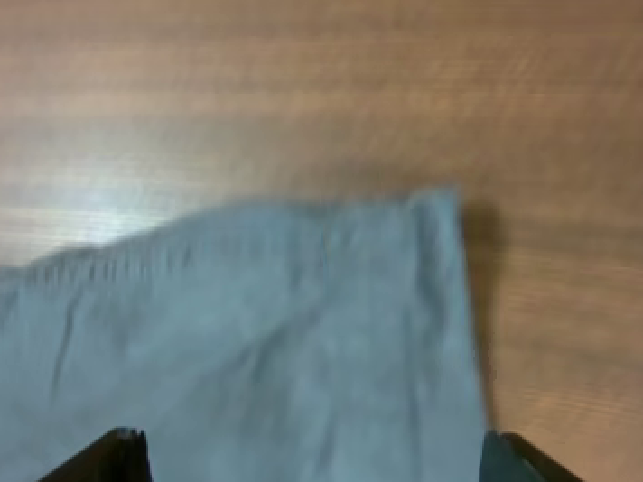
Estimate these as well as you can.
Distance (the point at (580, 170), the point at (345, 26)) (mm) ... 125
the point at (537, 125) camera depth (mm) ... 240
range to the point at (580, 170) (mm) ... 232
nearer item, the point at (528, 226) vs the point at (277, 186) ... point at (528, 226)
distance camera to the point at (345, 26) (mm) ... 276
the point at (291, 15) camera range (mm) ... 287
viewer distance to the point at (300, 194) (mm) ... 266
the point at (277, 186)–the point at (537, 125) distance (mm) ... 115
